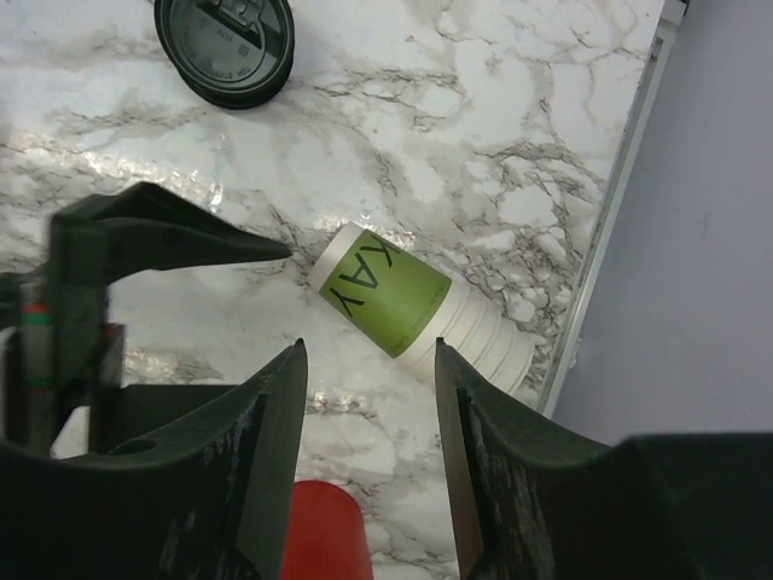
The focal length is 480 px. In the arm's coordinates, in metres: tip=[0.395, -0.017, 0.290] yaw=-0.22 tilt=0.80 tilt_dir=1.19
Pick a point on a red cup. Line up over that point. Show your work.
Red cup: at (326, 546)
Going straight down, the gripper lands at: (334, 294)
Error right in the image ≈ -0.012 m
Error up in the image ≈ -0.185 m
Image right, in the arm's axes = (cos(yaw), sin(yaw)) = (cos(-0.22), sin(-0.22)) = (0.976, -0.218)
Image up, in the arm's axes = (-sin(yaw), cos(yaw)) = (0.218, 0.976)
Move = error right × image right + error up × image up = -0.012 × (0.976, -0.218) + (-0.185) × (0.218, 0.976) = (-0.052, -0.178) m
Target = tip + move = (0.395, -0.017) + (-0.052, -0.178) = (0.343, -0.195) m
Distance to move = √((-0.052)² + (-0.178)²) = 0.185 m
Lined up already (within 0.02 m)? 0.185 ≥ 0.02, so no
